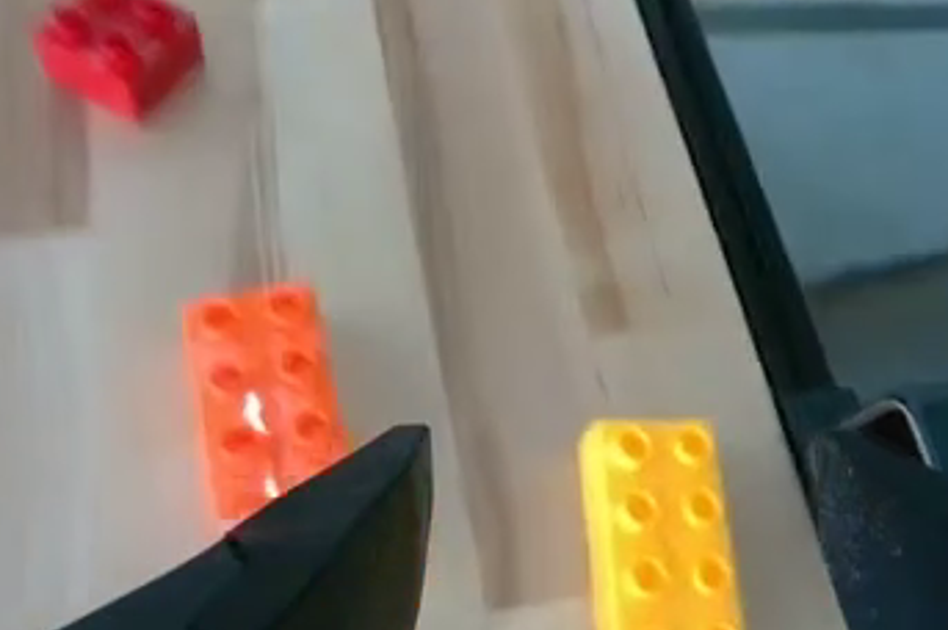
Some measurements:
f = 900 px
The yellow block lies roughly 114 millimeters from the fingertips.
